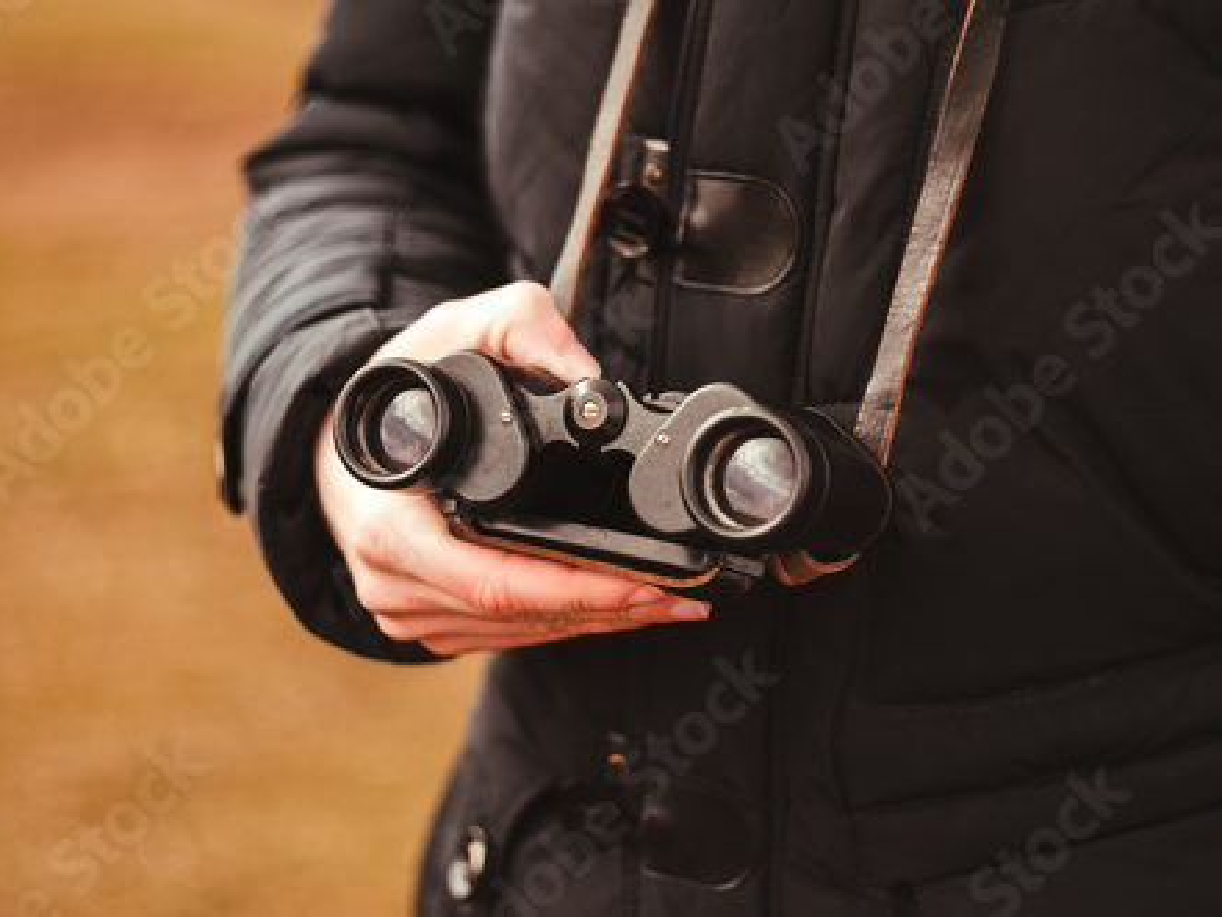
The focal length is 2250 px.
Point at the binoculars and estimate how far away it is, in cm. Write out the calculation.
Position in the image: (616, 472)
Endpoints: (339, 422), (888, 516)
Span in the image = √((888 − 339)² + (516 − 422)²) = 557 px
Physical span ≈ 17.0 cm
Distance = focal length × physical span / span in the image = 2250 × 17.0 / 557 = 68.7 cm
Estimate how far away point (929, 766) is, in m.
0.71
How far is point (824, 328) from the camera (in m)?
0.69
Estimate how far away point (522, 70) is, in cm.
77.4
